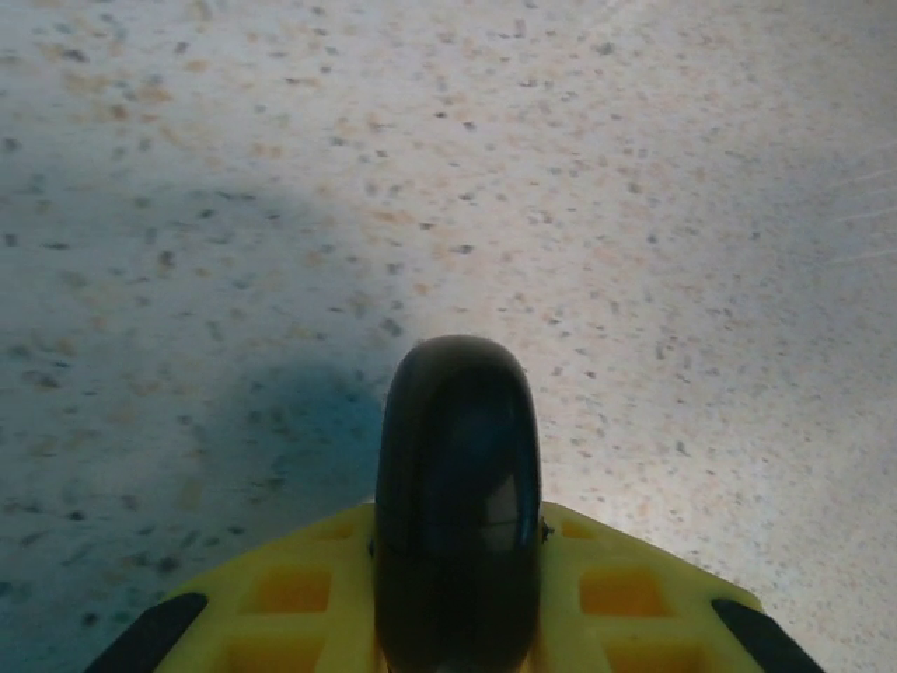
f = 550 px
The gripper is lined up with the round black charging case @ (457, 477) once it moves 0.000 m to the right and 0.028 m up.
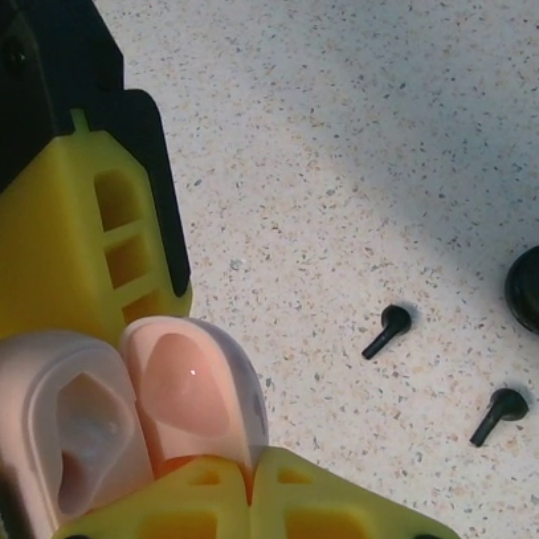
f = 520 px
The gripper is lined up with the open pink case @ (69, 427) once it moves 0.028 m to the left and 0.017 m up.
